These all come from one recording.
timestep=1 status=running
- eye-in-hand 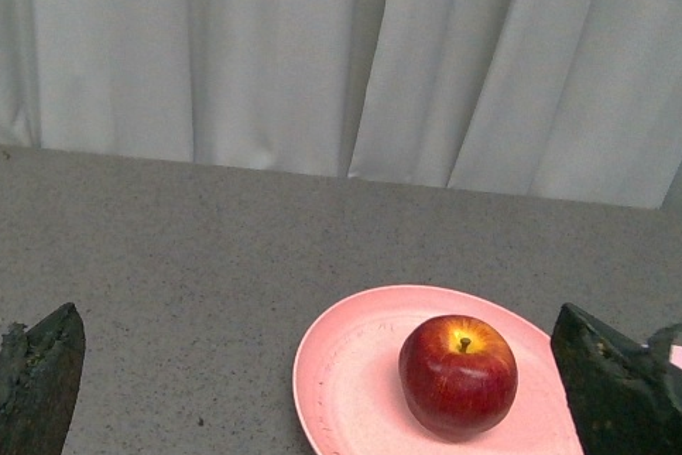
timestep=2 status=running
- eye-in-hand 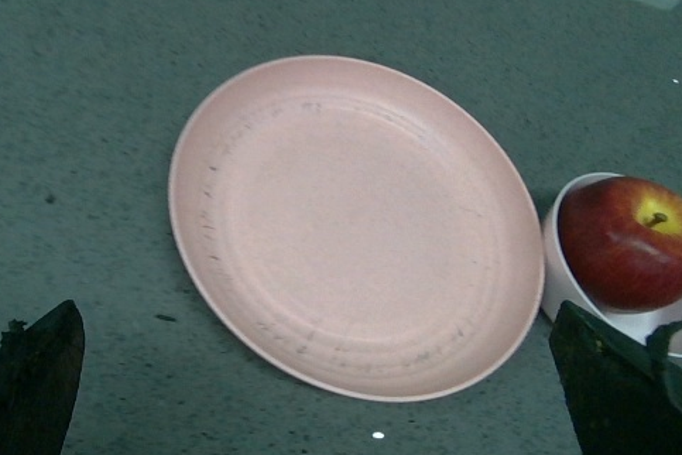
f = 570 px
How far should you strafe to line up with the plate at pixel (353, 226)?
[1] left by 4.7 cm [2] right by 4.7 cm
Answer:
[2] right by 4.7 cm
